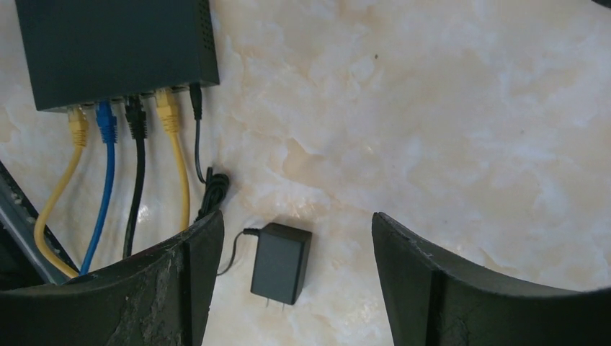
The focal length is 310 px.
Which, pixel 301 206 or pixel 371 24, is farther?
pixel 301 206

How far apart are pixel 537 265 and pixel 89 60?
350 millimetres

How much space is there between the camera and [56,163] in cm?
29.1

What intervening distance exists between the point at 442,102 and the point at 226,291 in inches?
8.68

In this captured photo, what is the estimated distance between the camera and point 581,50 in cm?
17.9

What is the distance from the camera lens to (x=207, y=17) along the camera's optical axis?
22.7cm

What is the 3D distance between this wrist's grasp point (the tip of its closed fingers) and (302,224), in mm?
89

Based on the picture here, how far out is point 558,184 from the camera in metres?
0.19

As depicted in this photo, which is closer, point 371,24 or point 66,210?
point 371,24

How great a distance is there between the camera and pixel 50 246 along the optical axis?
0.31 m

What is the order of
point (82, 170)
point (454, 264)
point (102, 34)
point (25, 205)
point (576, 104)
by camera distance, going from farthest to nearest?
point (25, 205) > point (82, 170) > point (102, 34) > point (576, 104) > point (454, 264)

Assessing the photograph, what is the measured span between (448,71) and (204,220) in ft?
0.57

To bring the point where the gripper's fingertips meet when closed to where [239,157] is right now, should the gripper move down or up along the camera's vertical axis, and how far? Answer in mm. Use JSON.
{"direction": "up", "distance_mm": 34}

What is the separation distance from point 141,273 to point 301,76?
0.18 m

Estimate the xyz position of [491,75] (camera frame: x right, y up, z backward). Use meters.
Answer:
(0.115, 0.062, -0.192)

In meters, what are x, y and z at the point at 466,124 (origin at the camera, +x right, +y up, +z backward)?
(0.103, 0.033, -0.199)

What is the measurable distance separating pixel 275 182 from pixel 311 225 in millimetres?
42

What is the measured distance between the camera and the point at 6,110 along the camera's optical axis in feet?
0.98

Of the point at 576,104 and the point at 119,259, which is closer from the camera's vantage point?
the point at 576,104

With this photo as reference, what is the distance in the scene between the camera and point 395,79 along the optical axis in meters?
0.21

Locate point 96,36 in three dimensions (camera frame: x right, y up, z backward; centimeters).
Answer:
(-15.7, 10.4, -23.2)

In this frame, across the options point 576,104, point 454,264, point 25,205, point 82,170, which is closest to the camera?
point 454,264

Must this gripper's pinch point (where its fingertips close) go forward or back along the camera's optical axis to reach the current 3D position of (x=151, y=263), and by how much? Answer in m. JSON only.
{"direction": "back", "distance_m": 0.065}

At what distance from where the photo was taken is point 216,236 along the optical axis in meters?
0.13

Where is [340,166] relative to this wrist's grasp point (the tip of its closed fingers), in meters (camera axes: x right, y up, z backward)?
(0.029, 0.026, -0.074)

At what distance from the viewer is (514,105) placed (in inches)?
7.52
